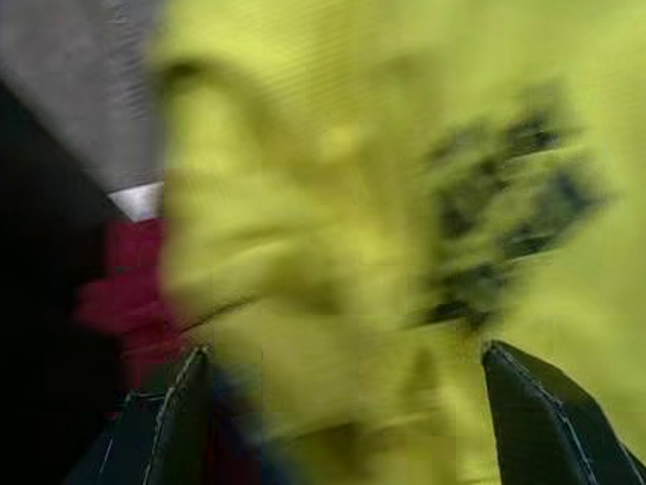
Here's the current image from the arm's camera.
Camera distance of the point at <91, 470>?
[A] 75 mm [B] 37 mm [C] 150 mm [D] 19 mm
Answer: [A]
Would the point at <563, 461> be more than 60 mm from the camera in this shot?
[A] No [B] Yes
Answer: [B]
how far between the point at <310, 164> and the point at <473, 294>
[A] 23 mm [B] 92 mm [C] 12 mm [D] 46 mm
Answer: [D]
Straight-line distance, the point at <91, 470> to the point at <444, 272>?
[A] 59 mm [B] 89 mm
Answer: [B]
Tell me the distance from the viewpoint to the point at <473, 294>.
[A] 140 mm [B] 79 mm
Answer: [A]
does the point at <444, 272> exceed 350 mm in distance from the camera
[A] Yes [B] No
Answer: [B]
